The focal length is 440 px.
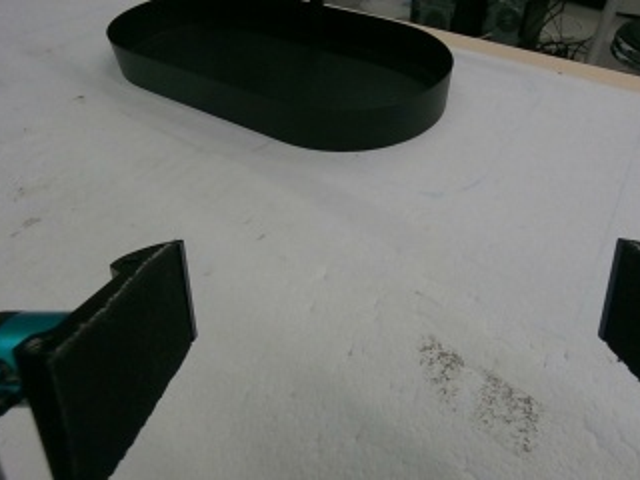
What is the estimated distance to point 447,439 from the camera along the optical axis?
5.87 inches

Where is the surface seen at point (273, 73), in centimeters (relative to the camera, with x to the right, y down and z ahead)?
(-3.8, -13.7, 36.0)

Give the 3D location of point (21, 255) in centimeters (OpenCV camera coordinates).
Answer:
(-14.9, 0.7, 22.7)

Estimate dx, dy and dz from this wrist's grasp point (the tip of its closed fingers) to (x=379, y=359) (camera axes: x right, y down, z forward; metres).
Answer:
(0.007, 0.041, 0.061)

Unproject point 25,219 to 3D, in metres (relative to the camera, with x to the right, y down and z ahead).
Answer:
(-0.160, -0.011, 0.246)

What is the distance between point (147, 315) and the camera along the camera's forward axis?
0.248 ft

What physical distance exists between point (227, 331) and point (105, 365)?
0.409ft

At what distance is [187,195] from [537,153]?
215 millimetres

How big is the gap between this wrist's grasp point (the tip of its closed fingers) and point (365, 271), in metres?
0.095

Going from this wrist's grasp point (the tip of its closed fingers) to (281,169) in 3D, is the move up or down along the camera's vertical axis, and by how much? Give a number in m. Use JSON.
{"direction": "up", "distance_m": 0.050}

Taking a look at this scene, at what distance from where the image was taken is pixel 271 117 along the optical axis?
0.918ft

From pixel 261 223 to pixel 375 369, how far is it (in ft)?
0.334

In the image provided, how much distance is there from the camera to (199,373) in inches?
6.84

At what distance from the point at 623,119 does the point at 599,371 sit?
212 millimetres

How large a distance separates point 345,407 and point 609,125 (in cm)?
26.6

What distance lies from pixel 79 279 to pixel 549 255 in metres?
0.226

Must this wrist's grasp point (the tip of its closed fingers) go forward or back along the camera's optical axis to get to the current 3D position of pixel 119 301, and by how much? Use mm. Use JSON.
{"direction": "back", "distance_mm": 44}

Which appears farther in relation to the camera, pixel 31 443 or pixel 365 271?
pixel 365 271

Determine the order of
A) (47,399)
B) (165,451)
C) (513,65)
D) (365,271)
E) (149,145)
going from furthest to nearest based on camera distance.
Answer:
(513,65), (149,145), (365,271), (165,451), (47,399)

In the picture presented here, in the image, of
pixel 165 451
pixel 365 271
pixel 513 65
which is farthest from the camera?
pixel 513 65

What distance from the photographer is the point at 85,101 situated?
341 mm

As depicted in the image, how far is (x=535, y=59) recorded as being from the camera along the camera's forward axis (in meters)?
0.366

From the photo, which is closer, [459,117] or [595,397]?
[595,397]

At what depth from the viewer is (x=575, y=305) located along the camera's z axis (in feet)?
0.604

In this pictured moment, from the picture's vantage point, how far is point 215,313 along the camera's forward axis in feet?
0.636

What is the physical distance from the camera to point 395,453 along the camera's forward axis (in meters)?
0.147

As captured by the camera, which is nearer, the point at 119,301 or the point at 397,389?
the point at 119,301
